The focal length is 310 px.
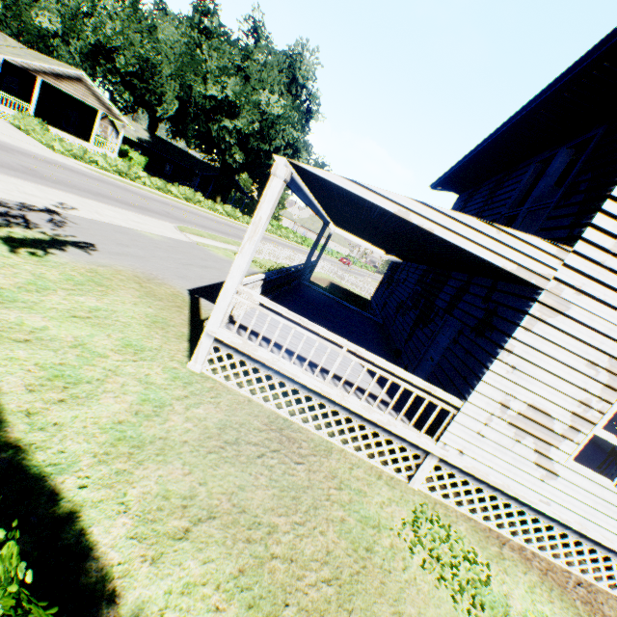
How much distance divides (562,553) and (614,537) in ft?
3.15

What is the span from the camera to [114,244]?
11.0 metres

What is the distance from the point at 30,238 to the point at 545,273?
1193 centimetres

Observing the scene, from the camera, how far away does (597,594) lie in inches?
229

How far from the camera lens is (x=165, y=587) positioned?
2.93 metres

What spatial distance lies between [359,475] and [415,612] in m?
2.04

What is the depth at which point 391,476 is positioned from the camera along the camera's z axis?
20.2 ft

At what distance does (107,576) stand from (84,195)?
58.0ft

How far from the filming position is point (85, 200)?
14547 millimetres

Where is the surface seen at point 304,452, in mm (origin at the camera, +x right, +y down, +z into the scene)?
(-79, 2617, 5602)

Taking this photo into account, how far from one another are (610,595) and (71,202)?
1999cm

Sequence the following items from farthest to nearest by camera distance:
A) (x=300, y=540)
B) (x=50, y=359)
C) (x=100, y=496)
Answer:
1. (x=50, y=359)
2. (x=300, y=540)
3. (x=100, y=496)

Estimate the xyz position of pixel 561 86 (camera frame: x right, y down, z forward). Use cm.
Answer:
(456, -400, 555)

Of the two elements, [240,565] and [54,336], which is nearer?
[240,565]

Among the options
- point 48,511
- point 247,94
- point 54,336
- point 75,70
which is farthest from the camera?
point 247,94

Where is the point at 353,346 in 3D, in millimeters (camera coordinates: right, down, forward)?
(851, 723, 5855)

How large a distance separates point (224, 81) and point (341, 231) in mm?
24315

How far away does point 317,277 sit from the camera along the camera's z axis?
28.9m

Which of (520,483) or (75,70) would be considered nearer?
(520,483)

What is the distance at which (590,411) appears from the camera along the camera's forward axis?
543 centimetres

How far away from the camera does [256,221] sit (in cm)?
561

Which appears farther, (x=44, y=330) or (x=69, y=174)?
(x=69, y=174)

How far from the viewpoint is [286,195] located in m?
65.6
